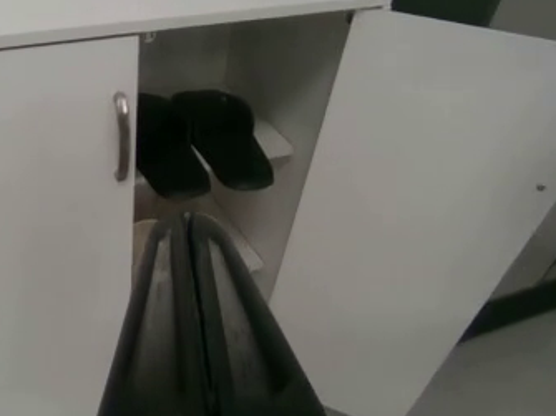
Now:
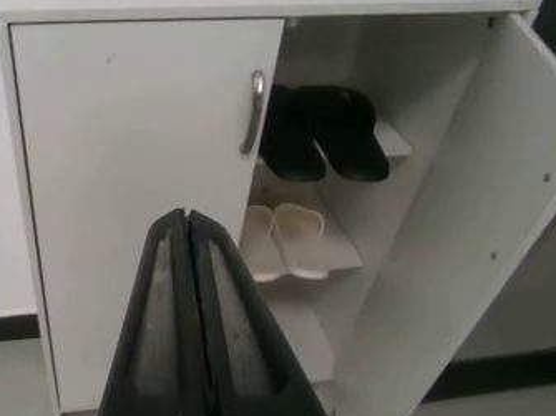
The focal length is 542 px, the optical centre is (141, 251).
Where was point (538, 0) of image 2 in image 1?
out of view
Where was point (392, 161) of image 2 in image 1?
[275, 163]
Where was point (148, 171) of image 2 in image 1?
[17, 211]
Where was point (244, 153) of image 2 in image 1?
[120, 179]
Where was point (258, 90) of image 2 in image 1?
[123, 111]
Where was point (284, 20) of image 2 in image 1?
[139, 37]
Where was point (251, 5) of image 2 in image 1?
[98, 24]
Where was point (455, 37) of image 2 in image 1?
[318, 34]
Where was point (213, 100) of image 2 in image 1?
[75, 127]
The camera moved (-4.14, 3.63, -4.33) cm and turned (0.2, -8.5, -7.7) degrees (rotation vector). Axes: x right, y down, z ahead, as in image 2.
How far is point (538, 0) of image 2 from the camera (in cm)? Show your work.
Match in image 1: out of view, so can't triangulate
Estimated depth ~ 50.9 cm
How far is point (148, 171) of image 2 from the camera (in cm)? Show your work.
Match in image 1: (17, 211)
Lens distortion: small
Corrected for the turn = (17, 211) rotated by (-0.2, 8.5, 7.7) degrees = (105, 203)
Disparity in x = 105 - 148 = -43 px
Pixels from centre = 105 - 141 = -36 px
Depth = (focal length * move right - pixels from centre * move ahead) / disparity = (542 * (-4.14) - (-36) * (-4.33)) / (-43) = (-2243.88 - 155.88) / (-43) = -2399.76 / (-43) = 55.8 cm
